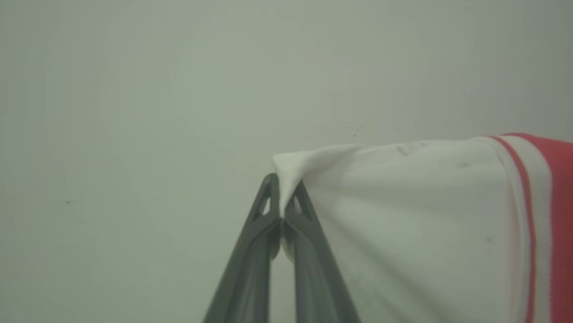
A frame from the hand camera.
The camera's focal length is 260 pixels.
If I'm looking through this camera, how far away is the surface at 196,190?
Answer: 15 in
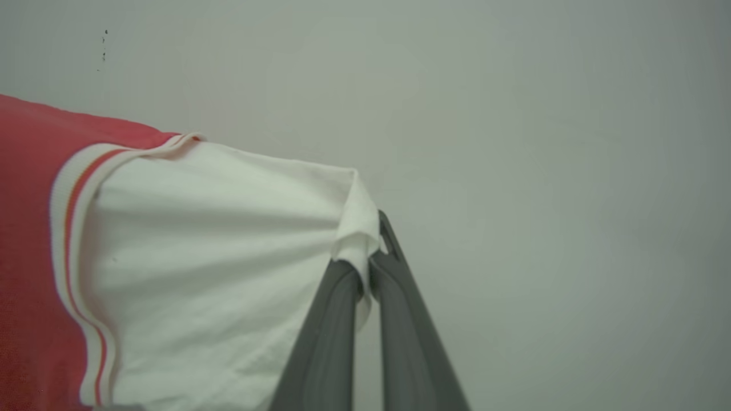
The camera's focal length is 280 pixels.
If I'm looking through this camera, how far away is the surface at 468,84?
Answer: 13 in
